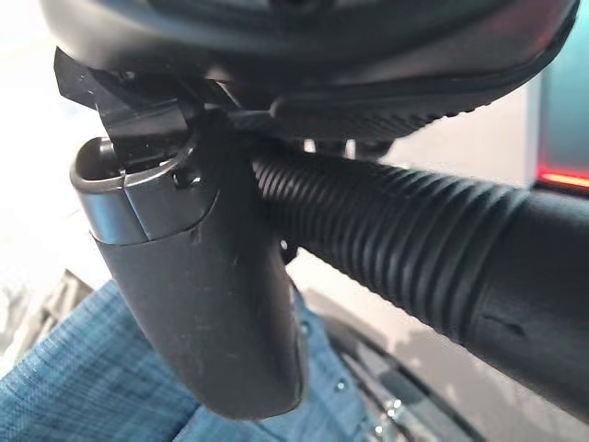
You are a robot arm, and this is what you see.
The camera is separated from the spot at column 158, row 255 by 7 cm.
In camera coordinates, the spot at column 202, row 235 has a depth of 6 cm.
Taking depth into account, the spot at column 158, row 255 and the spot at column 390, row 249 are 5 cm apart.
The z-distance from the camera to the spot at column 390, row 249 is 6 cm.
